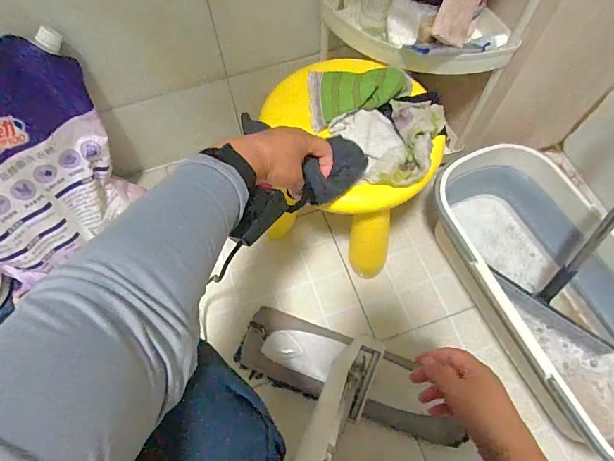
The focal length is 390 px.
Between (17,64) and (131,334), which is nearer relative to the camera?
(131,334)

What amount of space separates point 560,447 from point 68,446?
2.536ft

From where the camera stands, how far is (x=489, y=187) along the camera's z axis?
2.738ft

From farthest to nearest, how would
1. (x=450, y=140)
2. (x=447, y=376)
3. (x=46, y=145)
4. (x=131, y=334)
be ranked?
(x=450, y=140)
(x=46, y=145)
(x=447, y=376)
(x=131, y=334)

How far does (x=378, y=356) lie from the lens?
25.06 inches

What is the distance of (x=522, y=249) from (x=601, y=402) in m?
0.291

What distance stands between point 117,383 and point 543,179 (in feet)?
2.558

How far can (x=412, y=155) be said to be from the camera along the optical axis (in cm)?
55.5

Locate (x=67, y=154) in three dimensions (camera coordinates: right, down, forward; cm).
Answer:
(-42.3, -13.3, 69.5)

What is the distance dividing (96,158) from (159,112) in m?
0.146

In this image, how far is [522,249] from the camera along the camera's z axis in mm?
791

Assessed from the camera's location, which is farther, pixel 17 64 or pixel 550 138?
pixel 550 138

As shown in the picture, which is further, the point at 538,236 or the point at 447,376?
the point at 538,236

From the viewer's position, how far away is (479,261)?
0.625 meters

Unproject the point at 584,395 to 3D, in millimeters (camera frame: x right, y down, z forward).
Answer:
(475, 281, 674)

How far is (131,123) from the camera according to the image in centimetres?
76.4

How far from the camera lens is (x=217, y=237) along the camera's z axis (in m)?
0.342

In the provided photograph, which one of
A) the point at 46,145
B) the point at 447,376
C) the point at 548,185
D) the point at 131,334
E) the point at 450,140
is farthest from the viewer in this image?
the point at 450,140

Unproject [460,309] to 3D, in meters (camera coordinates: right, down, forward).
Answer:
(0.296, 0.152, 0.762)

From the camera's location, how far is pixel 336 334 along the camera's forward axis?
2.386ft

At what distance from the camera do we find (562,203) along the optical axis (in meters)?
0.725

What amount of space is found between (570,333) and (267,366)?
0.552 meters

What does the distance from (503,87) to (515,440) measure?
1.813 feet
